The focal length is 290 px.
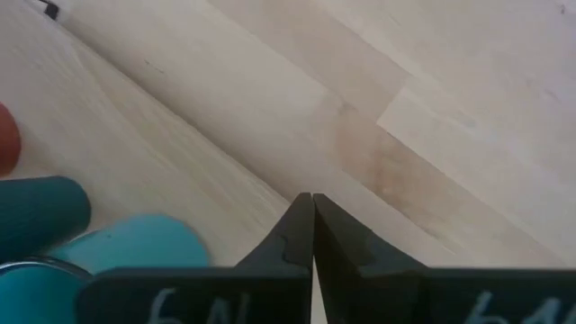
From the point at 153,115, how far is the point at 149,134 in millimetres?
15

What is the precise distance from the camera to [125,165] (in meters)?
0.24

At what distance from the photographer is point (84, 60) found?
9.05 inches

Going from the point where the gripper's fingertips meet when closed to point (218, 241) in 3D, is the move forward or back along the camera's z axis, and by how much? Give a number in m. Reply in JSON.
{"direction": "forward", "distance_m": 0.123}

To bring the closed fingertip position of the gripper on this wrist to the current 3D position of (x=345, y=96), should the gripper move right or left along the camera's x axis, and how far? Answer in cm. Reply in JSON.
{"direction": "right", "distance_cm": 3.8}

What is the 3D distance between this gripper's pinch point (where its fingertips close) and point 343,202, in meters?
0.15

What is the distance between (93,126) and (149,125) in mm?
51

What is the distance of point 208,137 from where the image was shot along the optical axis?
268mm

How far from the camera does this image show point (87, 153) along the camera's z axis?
0.24 m

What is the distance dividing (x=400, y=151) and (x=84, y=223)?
271 mm

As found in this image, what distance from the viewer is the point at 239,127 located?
0.26 meters

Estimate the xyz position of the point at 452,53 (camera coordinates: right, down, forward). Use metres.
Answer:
(0.129, -0.084, 0.227)

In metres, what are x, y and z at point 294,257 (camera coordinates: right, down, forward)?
(0.002, 0.021, 0.062)

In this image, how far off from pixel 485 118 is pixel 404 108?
6.2 cm

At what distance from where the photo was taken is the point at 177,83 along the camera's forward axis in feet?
0.87

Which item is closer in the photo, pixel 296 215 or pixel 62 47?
pixel 296 215

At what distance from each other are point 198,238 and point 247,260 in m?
0.19

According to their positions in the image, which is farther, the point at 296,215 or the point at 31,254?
the point at 31,254

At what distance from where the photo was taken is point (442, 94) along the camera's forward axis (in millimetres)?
232

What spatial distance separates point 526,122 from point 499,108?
23mm

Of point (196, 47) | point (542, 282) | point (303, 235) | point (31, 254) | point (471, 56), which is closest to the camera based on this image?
point (542, 282)

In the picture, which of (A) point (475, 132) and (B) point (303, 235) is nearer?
(B) point (303, 235)

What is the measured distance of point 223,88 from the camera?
10.21 inches

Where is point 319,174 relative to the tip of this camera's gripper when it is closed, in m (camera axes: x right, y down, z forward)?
(0.018, -0.007, 0.147)

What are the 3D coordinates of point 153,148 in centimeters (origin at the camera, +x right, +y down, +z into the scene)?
(-10.5, -1.0, 23.1)

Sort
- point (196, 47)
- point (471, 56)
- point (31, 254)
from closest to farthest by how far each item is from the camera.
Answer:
point (31, 254)
point (471, 56)
point (196, 47)

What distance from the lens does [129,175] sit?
23.8cm
